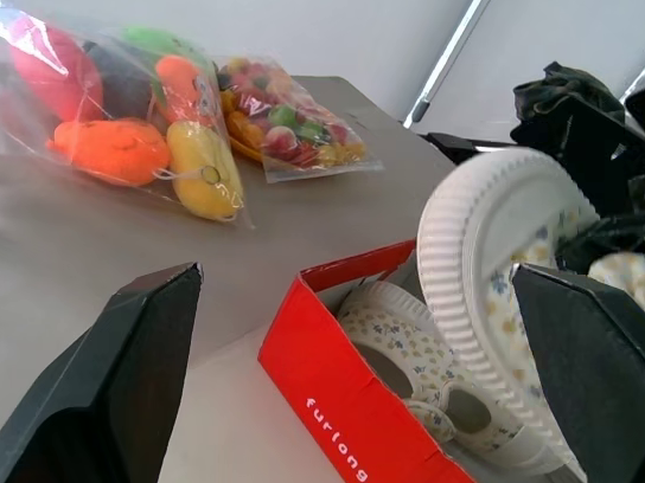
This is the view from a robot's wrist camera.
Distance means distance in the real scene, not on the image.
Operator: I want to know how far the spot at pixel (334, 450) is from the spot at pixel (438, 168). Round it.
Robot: I get 51 cm.
